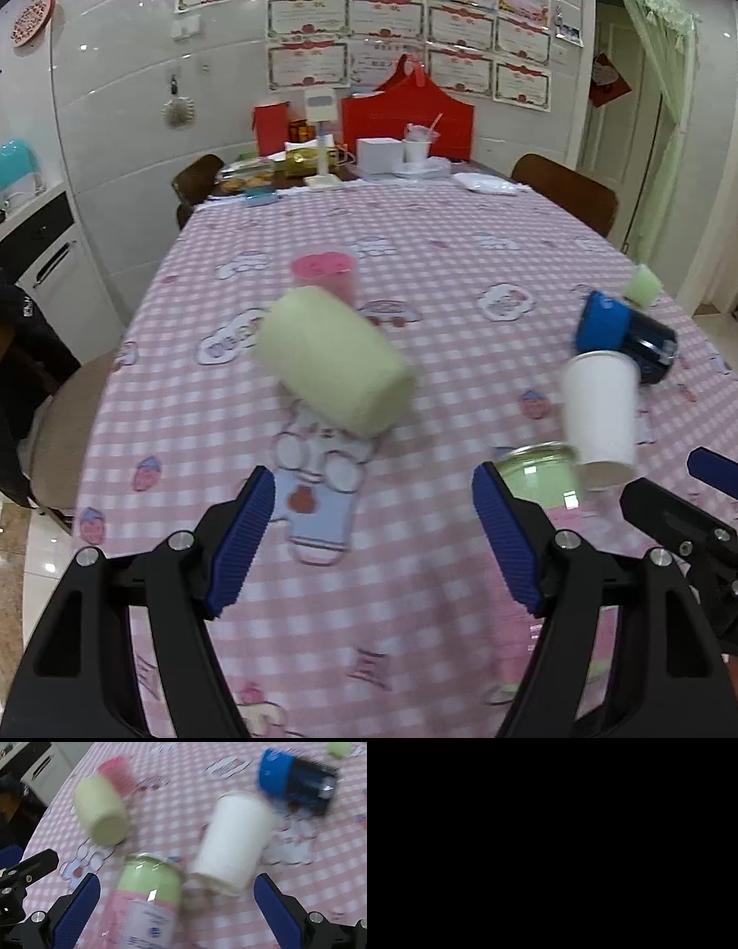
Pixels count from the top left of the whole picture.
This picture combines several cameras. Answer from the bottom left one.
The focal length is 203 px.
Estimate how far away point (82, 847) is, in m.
0.309
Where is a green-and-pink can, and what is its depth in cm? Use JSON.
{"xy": [141, 931], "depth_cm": 13.5}
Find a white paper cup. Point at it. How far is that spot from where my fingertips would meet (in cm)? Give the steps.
Where the fingertips would meet: pixel (177, 875), depth ≈ 12.9 cm
White paper cup: pixel (231, 844), depth ≈ 17.4 cm
Forward = object depth - fingertip depth = 17.4 - 12.9 = 4.5 cm
Right of the fingertips ≈ 4.8 cm
Down from the fingertips ≈ -1.5 cm
Straight-line distance = √(forward² + right² + down²) = √(4.5² + 4.8² + (-1.5)²) = 6.7 cm
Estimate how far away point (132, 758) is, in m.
0.493
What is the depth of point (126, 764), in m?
0.353
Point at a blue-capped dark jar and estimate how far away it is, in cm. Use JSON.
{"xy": [297, 781], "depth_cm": 21.1}
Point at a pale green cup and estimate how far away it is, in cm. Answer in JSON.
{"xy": [103, 811], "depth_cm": 25.1}
